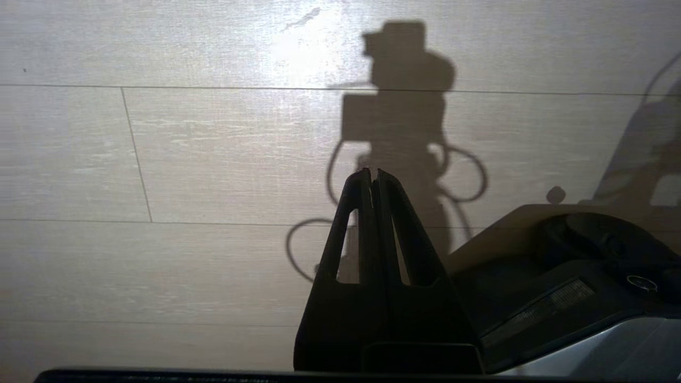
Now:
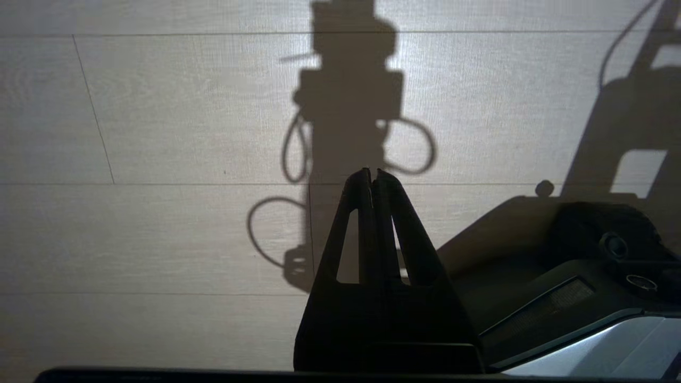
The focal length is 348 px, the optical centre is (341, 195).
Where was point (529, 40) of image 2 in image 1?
out of view
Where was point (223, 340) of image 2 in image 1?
[65, 275]
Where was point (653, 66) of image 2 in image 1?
out of view
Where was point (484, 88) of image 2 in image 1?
out of view
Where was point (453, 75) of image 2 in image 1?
out of view
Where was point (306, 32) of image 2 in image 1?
out of view
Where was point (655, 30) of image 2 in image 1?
out of view
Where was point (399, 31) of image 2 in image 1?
out of view
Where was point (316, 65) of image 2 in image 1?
out of view
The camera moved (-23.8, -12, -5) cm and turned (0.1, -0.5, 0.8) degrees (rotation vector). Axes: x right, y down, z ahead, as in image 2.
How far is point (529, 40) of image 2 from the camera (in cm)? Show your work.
Match in image 1: out of view, so can't triangulate
Depth ≈ 42.3 cm
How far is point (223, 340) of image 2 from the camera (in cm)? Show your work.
Match in image 1: (65, 275)
Lens distortion: small
With the camera's turn undone = (65, 275) rotated by (-0.1, 0.5, -0.8) degrees = (71, 279)
Parallax in x = 71 − 223 = -152 px
Pixels from centre = 71 − 341 = -270 px
Depth = (focal length × move right − pixels from centre × move ahead) / parallax = (348 × (-23.8) − (-270) × (-5)) / (-152) = (-8282.4 − 1350) / (-152) = -9632.4 / (-152) = 63.4 cm
